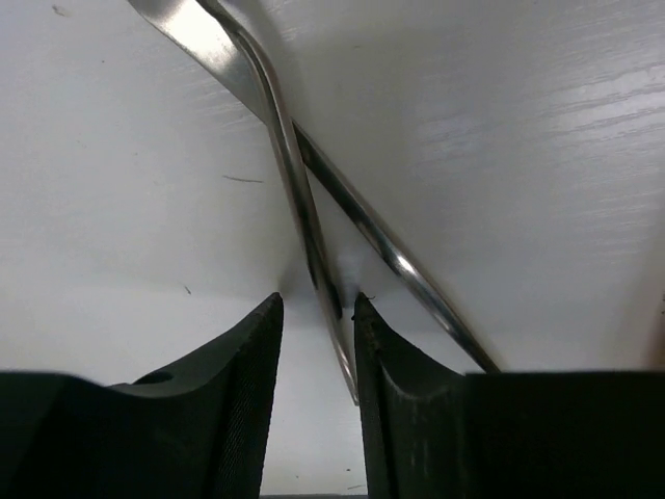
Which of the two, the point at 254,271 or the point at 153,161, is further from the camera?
the point at 254,271

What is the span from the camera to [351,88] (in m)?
0.099

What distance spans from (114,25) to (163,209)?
0.052 m

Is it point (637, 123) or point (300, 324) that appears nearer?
point (637, 123)

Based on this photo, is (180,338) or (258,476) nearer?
(258,476)

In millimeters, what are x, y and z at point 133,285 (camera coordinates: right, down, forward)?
(-75, 12, 153)

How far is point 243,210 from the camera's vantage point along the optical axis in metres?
0.126

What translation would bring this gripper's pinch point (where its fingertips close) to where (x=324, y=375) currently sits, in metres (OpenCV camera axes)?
(0.003, 0.038, 0.033)

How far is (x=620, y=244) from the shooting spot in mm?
123

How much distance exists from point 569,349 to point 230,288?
5.22 inches

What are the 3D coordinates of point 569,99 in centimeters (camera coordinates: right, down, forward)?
(5.7, -3.7, 9.7)

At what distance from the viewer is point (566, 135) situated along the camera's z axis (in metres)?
0.102

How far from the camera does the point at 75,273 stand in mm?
152

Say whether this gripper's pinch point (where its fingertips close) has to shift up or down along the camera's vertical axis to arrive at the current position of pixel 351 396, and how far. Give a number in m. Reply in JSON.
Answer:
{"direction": "down", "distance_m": 0.051}

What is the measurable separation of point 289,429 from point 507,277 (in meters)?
0.147

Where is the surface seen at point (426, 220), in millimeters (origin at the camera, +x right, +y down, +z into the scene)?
(28, -10, 123)

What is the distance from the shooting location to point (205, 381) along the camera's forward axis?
0.072 m

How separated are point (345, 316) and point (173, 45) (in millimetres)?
103

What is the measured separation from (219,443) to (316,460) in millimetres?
199

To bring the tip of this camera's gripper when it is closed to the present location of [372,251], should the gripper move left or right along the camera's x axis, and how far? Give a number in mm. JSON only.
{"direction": "right", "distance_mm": 19}

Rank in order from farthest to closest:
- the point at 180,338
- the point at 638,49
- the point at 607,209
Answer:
1. the point at 180,338
2. the point at 607,209
3. the point at 638,49

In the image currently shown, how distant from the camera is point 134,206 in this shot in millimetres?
129

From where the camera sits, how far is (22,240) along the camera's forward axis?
143 millimetres

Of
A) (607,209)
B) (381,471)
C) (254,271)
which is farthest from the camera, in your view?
(254,271)

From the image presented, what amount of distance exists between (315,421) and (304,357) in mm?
57

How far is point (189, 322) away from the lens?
0.165 metres

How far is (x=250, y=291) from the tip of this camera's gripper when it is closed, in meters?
0.024
